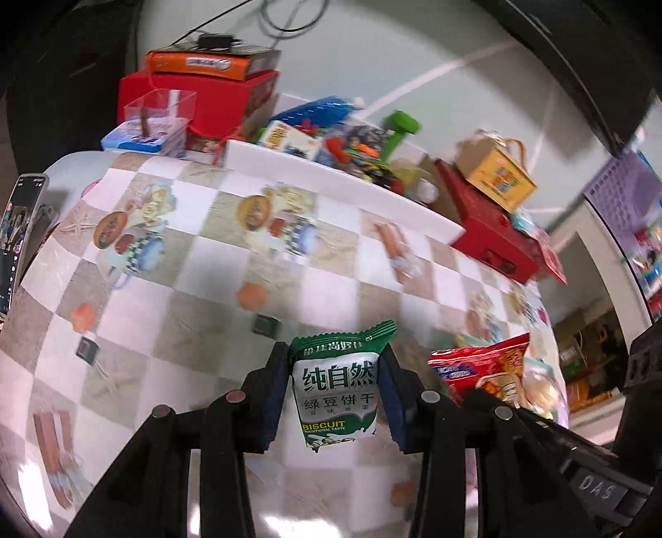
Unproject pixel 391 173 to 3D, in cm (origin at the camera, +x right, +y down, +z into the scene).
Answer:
(13.7, -24.6, 51.5)

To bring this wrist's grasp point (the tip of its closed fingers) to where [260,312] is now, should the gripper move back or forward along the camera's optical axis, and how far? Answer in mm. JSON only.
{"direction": "forward", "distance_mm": 99}

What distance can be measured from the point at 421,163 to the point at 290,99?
37.5cm

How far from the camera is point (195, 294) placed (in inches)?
8.30

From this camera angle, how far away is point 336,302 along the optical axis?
0.876 feet

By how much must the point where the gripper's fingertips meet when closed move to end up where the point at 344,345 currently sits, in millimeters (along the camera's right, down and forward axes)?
(7, -6, -13)

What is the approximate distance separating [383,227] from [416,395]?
0.979ft

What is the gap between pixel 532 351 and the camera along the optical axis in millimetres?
364

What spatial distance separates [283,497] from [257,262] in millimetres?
223

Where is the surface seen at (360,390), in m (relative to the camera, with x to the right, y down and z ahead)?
(0.015, 0.051, 0.114)

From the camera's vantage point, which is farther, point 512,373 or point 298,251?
point 298,251

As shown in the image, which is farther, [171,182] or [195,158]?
[195,158]

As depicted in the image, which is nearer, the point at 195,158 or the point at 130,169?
the point at 130,169

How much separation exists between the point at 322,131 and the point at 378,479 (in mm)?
591

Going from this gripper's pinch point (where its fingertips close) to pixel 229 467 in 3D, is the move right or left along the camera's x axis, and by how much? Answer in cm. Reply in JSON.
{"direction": "left", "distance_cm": 2.6}

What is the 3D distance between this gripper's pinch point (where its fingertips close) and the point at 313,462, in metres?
0.121

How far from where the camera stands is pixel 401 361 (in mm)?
259

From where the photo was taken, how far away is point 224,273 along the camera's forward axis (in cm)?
23.3

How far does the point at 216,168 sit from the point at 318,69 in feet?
1.288

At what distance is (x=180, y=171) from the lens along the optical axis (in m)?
0.261

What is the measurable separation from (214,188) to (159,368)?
213 mm

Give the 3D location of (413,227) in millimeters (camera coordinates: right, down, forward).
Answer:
(137, -94, 397)

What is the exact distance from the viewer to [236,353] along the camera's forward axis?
20.0 centimetres

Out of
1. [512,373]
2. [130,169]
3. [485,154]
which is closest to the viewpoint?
[512,373]

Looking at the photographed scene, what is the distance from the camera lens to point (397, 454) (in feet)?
0.653

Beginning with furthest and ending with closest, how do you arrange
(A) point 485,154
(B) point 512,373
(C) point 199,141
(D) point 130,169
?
(A) point 485,154 → (C) point 199,141 → (D) point 130,169 → (B) point 512,373

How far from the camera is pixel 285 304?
0.243 metres
